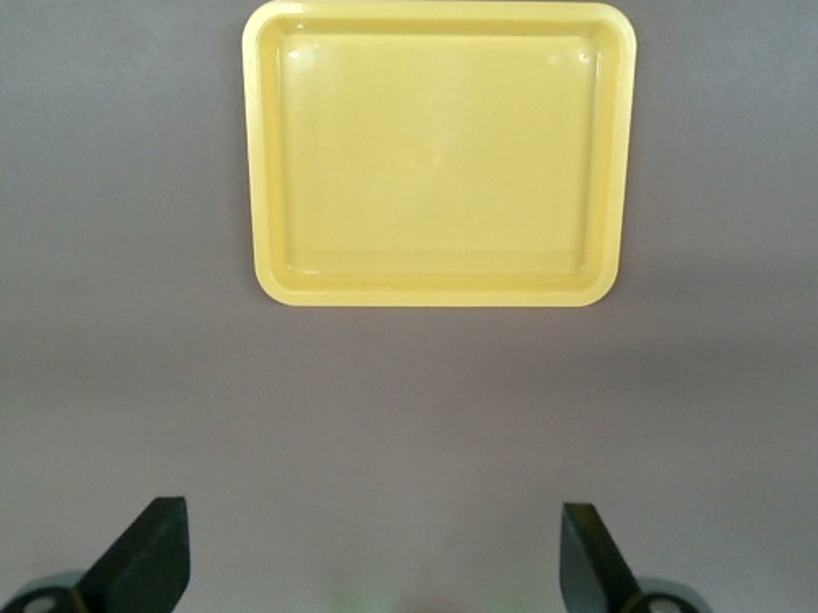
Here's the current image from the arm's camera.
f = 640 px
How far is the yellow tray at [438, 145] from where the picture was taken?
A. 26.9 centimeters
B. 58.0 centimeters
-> B
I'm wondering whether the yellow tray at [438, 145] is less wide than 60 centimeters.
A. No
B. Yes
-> B
